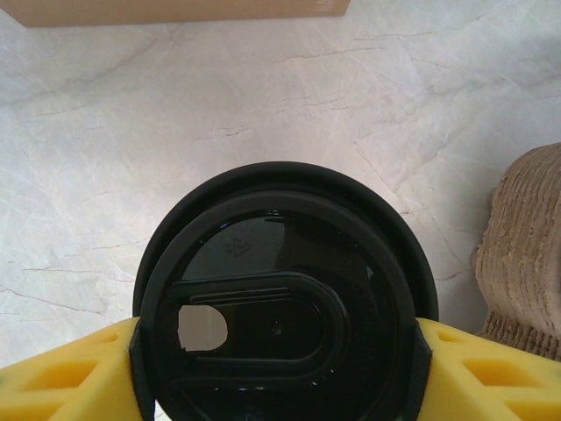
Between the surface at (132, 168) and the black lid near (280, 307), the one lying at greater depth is the surface at (132, 168).
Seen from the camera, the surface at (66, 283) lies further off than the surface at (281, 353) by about 12.7 centimetres.
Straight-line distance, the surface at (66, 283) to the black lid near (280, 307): 18.7 centimetres.
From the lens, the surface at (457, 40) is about 22.8 centimetres away.
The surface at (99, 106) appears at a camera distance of 21.6 centimetres.
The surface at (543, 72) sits 23.2 centimetres from the camera.
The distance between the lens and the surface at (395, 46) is 22.6 centimetres.
